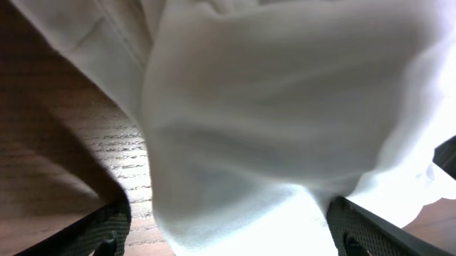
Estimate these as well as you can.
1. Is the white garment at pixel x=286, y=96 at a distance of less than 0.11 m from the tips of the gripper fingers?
yes
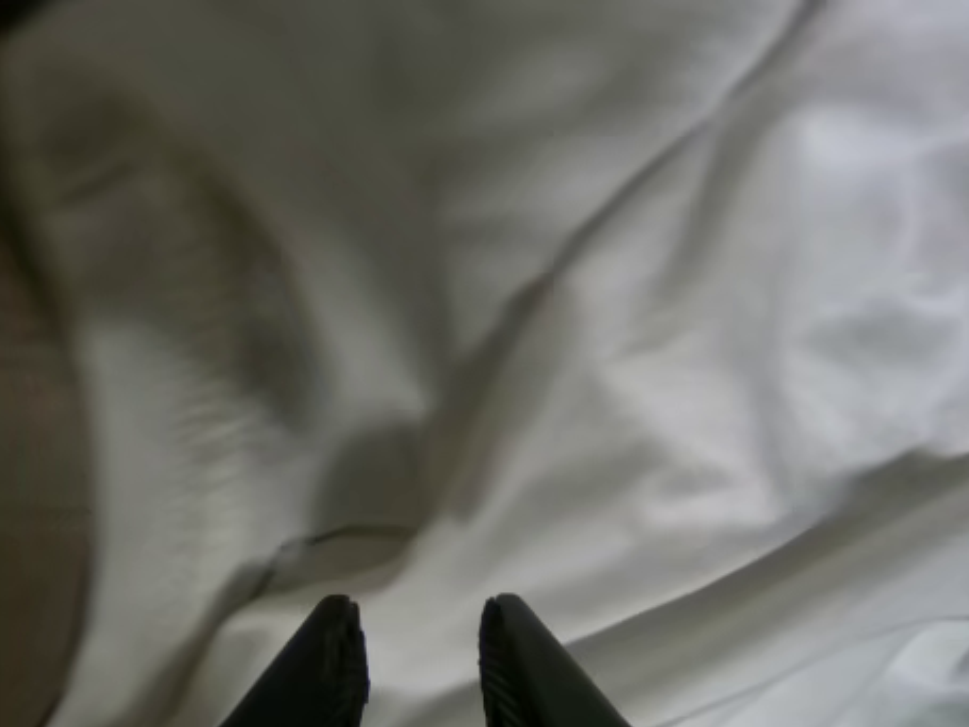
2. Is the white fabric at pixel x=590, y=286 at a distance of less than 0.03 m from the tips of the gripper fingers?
no
